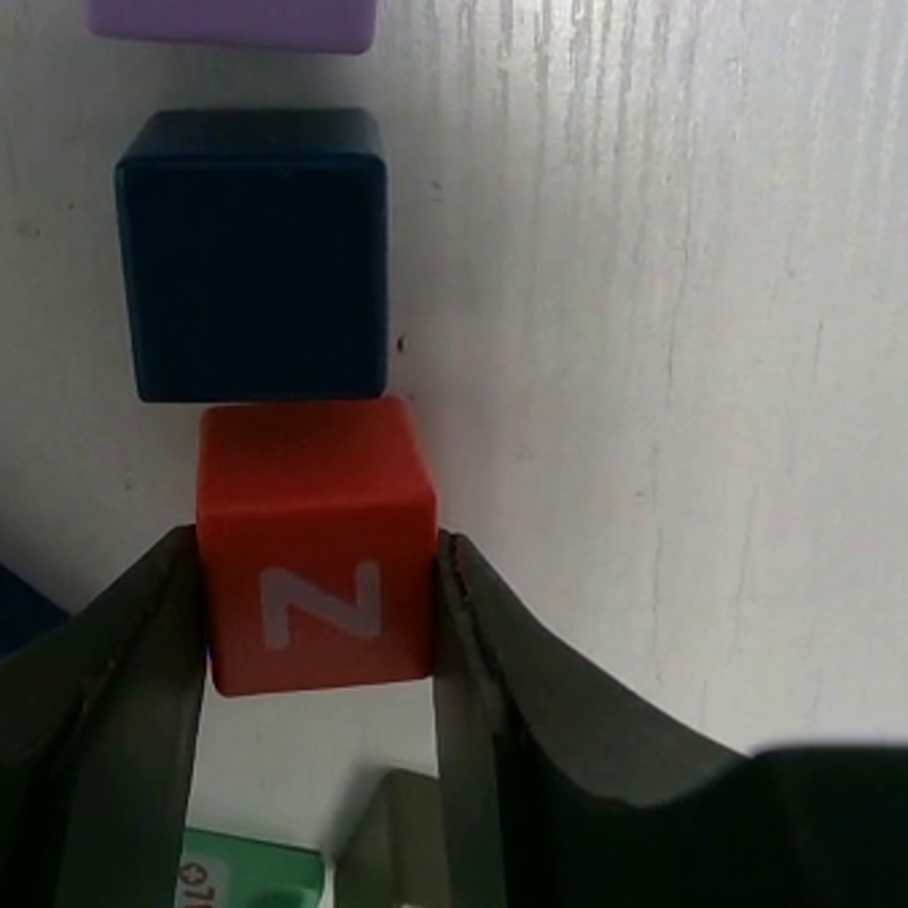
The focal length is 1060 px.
Is the dark blue cube at (251,213) too wide to go between the gripper's fingers at their full opening of 1.6 cm? True or false?
Answer:
True
Which side of the image should the dark blue cube at (251,213) move toward to become horizontally centred?
Answer:
Right
